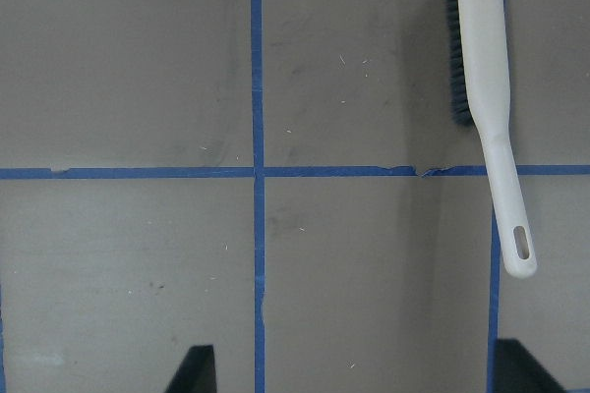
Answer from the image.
Query: how far to the brush @ (x=487, y=79) from the fingertips
[A] 30.8 centimeters
[B] 54.6 centimeters
[C] 96.9 centimeters
[D] 17.3 centimeters
Result: [A] 30.8 centimeters
